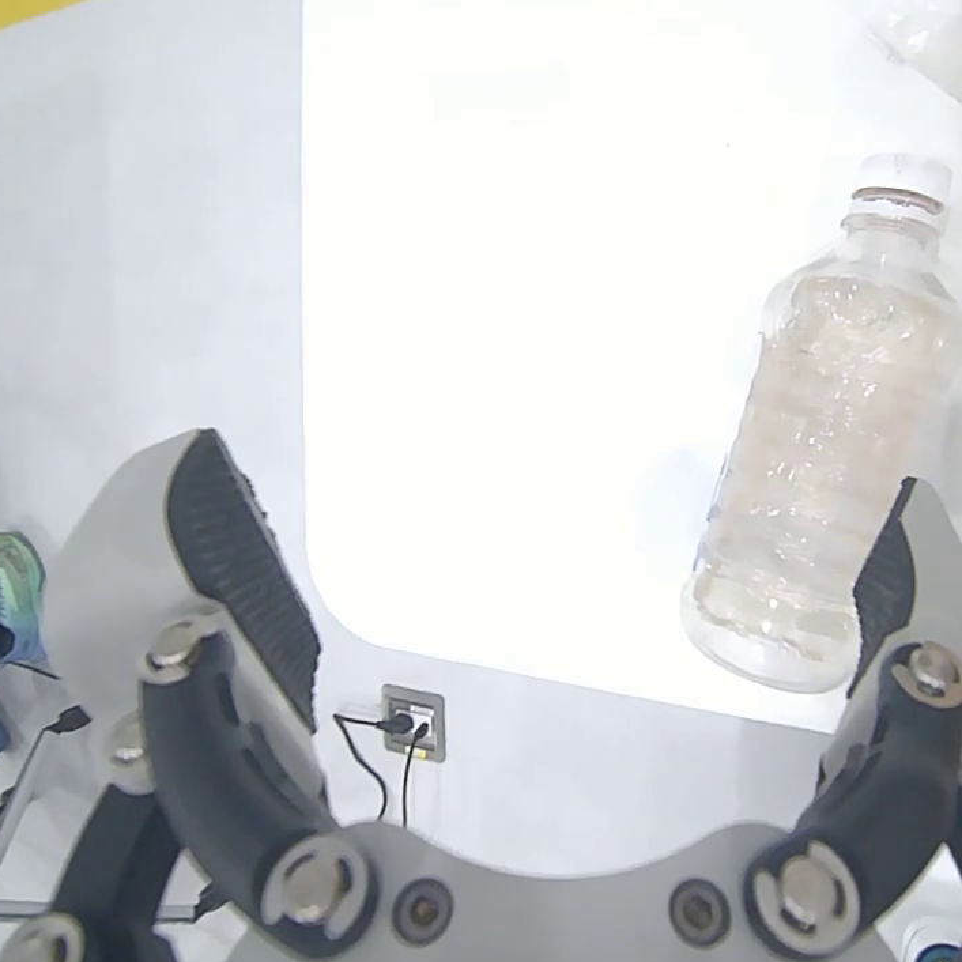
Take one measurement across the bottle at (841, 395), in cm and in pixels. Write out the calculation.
Real span ≈ 17.9 cm
Edges: (746, 676), (923, 158)
Apparent span = √((923 - 746)² + (676 - 158)²) = 547 px
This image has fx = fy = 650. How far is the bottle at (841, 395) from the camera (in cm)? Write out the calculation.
Depth = focal length × real span / apparent span = 650 × 17.9 / 547 = 21.3 cm
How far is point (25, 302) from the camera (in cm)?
125.2
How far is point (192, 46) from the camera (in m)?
1.066
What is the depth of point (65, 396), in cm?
123.5
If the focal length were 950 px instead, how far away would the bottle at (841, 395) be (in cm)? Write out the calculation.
Depth = focal length × real span / apparent span = 950 × 17.9 / 547 = 31.1 cm
